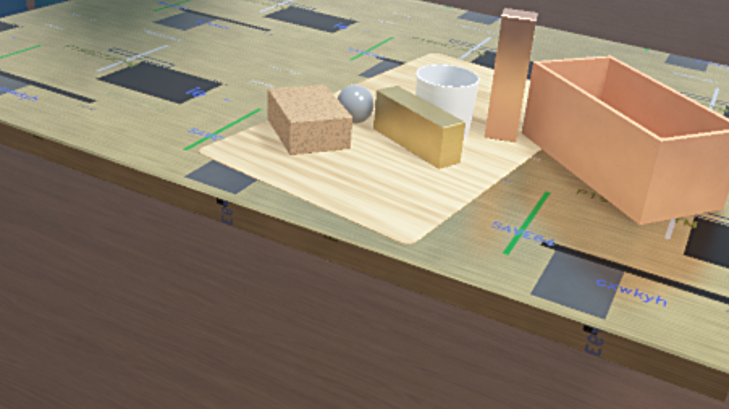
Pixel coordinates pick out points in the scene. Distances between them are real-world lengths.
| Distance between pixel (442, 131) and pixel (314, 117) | 13.0 cm |
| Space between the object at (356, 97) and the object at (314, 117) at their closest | 0.6 cm |
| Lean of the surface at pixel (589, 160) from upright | 0 degrees |
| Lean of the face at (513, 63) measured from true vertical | 0 degrees |
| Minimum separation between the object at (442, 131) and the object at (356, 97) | 0.6 cm |
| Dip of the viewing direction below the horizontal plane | 30 degrees |
